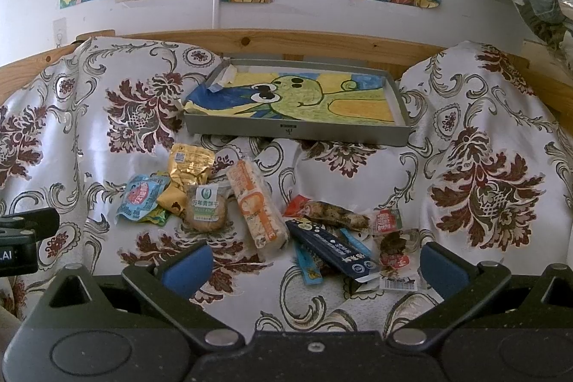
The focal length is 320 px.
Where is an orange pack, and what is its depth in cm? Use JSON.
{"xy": [257, 209], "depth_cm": 35.9}
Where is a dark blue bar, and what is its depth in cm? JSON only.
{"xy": [334, 248], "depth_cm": 32.6}
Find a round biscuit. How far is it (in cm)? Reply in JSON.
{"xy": [206, 211], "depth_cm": 36.7}
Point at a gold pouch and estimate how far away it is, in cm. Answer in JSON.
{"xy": [189, 168], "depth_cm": 40.7}
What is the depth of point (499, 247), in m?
0.30
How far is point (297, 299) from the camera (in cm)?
29.0
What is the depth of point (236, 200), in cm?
38.0
